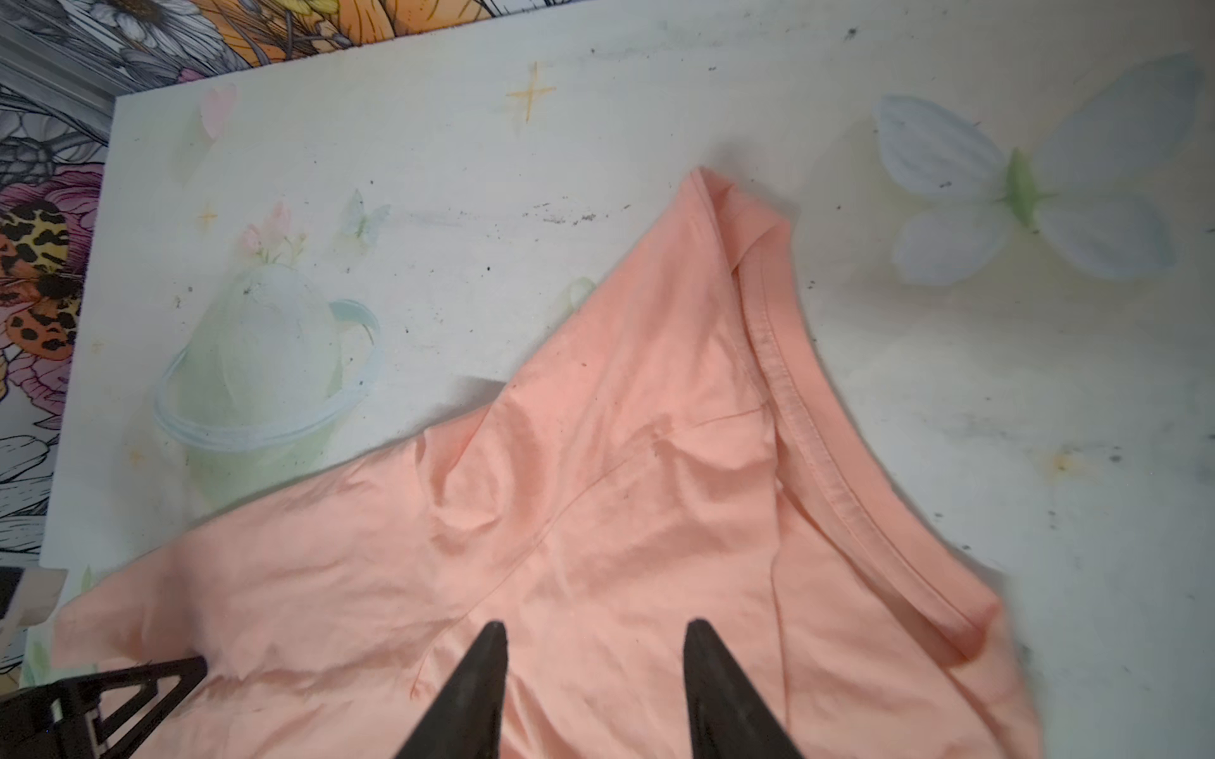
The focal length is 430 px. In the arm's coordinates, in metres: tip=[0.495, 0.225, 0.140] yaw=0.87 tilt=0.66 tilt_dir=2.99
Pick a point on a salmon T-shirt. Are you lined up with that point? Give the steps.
Salmon T-shirt: at (664, 483)
Going straight down, the gripper lands at: (688, 529)
Gap right in the image: about -0.012 m
Gap up in the image: about 0.021 m
Image right, in the arm's axes = (cos(yaw), sin(yaw)) = (cos(0.87), sin(0.87)) = (0.645, 0.764)
Image up, in the arm's axes = (-sin(yaw), cos(yaw)) = (-0.764, 0.645)
Move = gap right * image right + gap up * image up = -0.012 * (0.645, 0.764) + 0.021 * (-0.764, 0.645) = (-0.024, 0.004) m
Target = tip + move = (0.495, 0.225) + (-0.024, 0.004) = (0.471, 0.229) m
Length of the move = sqrt((-0.024)^2 + 0.004^2) = 0.024 m
Lined up (within 0.02 m)? 0.024 >= 0.02, so no
